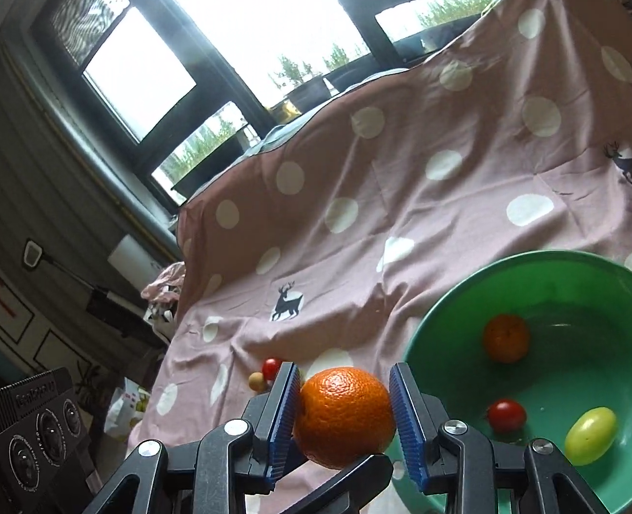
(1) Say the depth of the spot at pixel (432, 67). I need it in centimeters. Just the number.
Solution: 47.8
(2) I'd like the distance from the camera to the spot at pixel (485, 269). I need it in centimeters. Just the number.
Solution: 21.3
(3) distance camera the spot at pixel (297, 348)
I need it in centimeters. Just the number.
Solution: 38.4
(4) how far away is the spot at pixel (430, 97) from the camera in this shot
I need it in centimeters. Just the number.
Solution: 48.6
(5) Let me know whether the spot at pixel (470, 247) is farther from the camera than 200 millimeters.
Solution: yep
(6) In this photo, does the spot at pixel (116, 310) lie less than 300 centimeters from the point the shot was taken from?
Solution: yep
